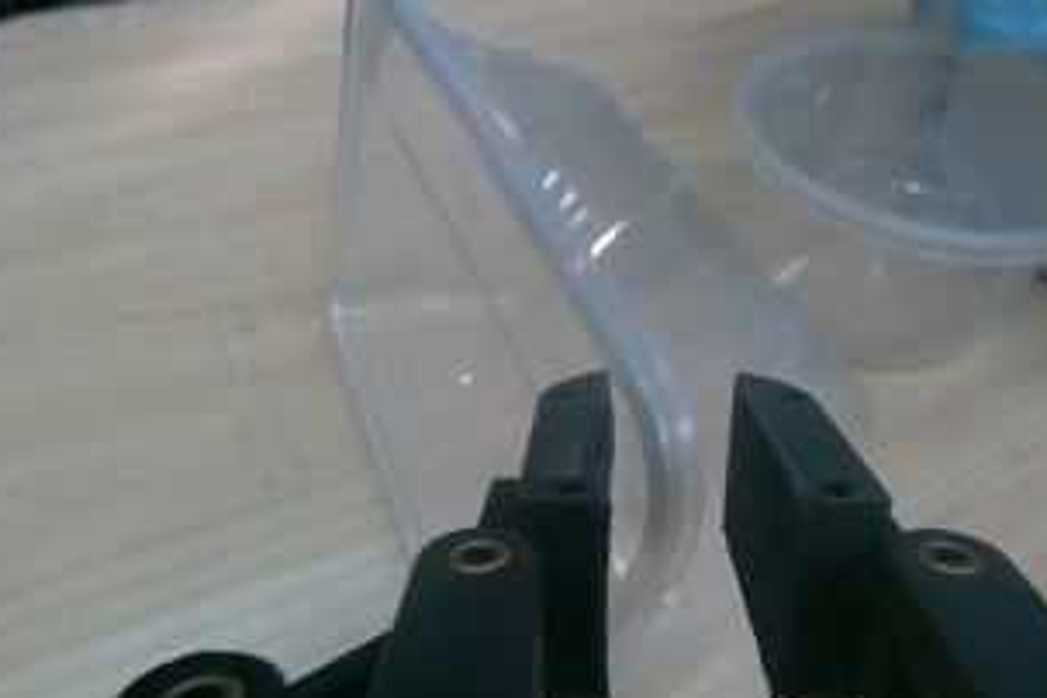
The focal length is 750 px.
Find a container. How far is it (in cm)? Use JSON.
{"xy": [945, 167], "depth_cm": 31.2}
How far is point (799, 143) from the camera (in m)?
0.263
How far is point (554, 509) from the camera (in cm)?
7.7
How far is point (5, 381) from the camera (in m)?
0.238
